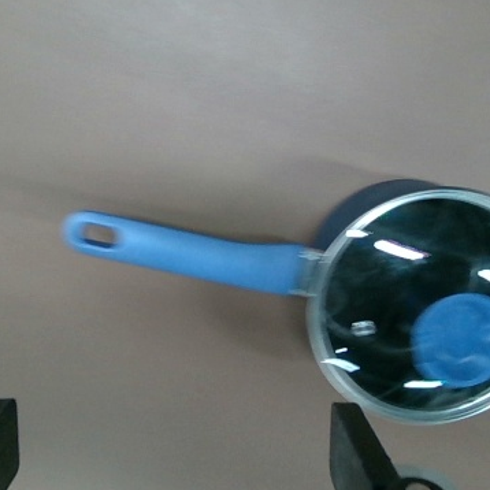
The horizontal and vertical correction to target the pot handle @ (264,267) is five centimetres to the right and one centimetre up.
The side offset from the fingertips to the lid @ (441,331) works out to fifteen centimetres to the right.
Looking down the gripper's axis, the fingertips are behind the pot handle by twenty centimetres.
